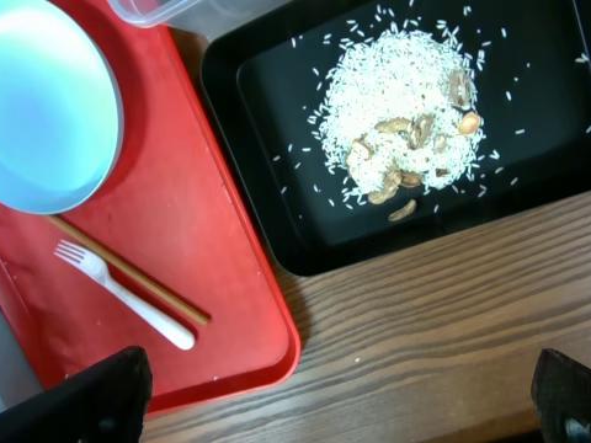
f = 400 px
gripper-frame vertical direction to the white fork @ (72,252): down
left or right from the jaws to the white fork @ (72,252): left
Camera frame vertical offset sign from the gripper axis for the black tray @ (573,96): up
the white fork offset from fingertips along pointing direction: 26 cm
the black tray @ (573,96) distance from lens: 28 cm
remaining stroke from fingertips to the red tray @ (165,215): 26 cm
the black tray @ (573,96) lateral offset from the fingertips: right 16 cm
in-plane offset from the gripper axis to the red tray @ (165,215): left 16 cm; down 8 cm
